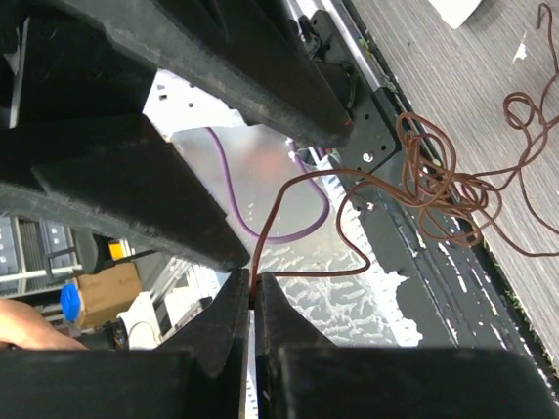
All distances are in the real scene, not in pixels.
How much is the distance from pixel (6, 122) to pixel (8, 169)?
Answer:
1.9 cm.
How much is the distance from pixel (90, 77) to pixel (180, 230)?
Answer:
5.6 cm.
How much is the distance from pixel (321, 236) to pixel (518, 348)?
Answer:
24.6 cm.
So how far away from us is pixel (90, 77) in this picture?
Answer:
13.1 cm.
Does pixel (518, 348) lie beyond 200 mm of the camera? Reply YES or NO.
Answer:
YES.
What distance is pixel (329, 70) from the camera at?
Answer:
45.0 cm.
